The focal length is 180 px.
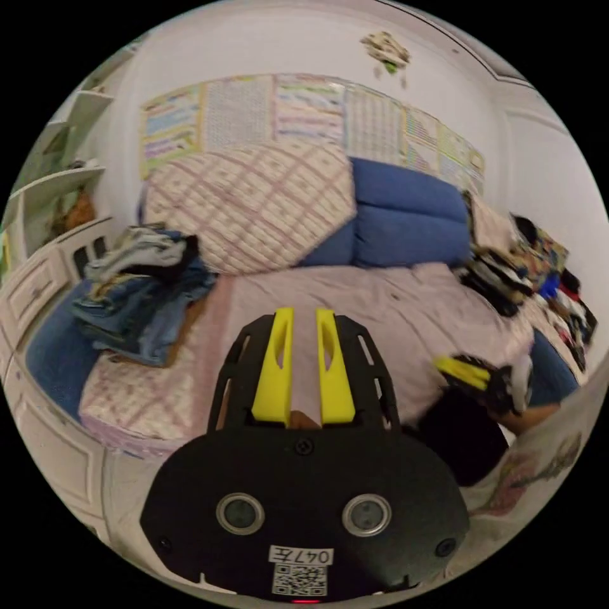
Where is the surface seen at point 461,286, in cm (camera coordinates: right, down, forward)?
(156.1, -23.8, 141.1)

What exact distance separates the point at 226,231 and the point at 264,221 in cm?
28.7

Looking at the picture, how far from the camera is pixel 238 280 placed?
129.6 cm

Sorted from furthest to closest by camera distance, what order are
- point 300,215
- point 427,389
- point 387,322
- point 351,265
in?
1. point 351,265
2. point 300,215
3. point 387,322
4. point 427,389

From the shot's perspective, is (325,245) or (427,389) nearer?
(427,389)

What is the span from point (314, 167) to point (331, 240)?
0.609 meters

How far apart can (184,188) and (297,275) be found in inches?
46.91

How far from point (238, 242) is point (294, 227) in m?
0.423

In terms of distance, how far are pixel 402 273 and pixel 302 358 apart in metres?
1.284

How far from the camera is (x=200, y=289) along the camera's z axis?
3.516 feet

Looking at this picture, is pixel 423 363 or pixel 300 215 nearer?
pixel 423 363

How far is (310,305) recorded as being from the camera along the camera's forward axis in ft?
3.585

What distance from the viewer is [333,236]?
134.7 cm

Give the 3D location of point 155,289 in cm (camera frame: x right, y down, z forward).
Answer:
(-77.1, -10.1, 69.6)

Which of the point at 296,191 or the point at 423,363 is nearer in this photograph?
the point at 423,363

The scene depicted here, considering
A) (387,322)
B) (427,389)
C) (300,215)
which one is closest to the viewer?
(427,389)

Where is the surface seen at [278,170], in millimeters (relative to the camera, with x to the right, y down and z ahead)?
(-227, -1043, 1087)

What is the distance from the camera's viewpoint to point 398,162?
5.510ft

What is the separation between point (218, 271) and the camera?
4.125ft

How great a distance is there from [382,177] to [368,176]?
0.146 meters

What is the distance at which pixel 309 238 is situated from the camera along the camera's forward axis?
4.222 ft

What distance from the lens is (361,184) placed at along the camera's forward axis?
1.300 meters

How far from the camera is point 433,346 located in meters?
0.830
